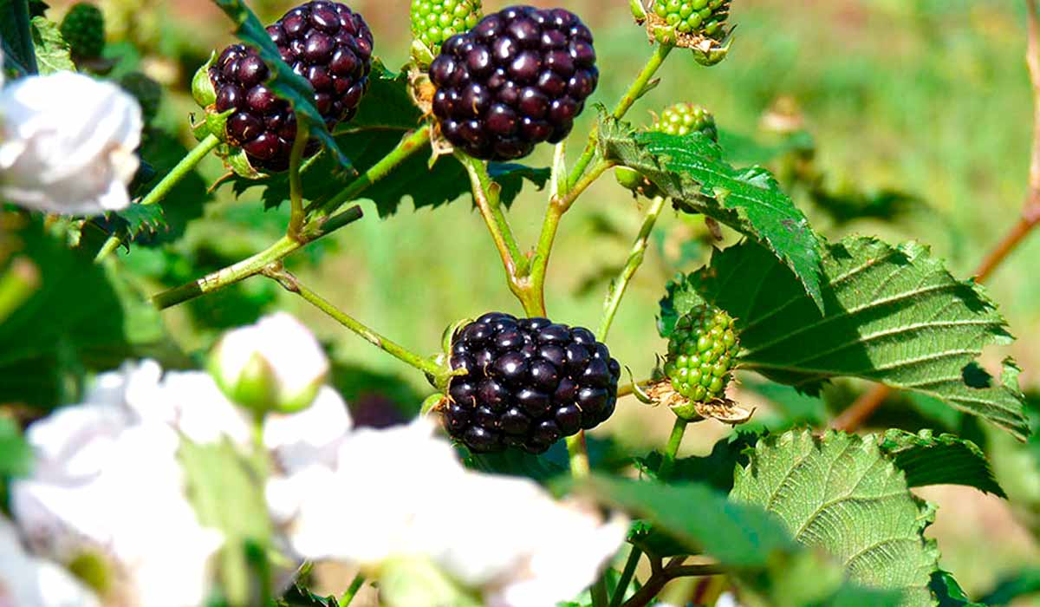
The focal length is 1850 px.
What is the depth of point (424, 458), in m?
0.214
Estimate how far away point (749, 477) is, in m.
0.290
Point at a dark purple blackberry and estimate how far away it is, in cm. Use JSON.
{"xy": [527, 383], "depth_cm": 30.2}
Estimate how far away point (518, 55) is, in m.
0.290
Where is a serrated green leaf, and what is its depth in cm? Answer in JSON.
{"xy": [863, 324], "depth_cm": 33.4}
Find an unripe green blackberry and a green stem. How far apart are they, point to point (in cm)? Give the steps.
Unripe green blackberry: at (701, 354), depth ≈ 31.1 cm
Green stem: at (251, 263), depth ≈ 28.6 cm
Offset across the image ≈ 7.3 cm
Depth offset = 31.1 - 28.6 = 2.5 cm
Total distance = √(offset across the image² + depth offset²) = √(7.3² + 2.5²) = 7.7 cm
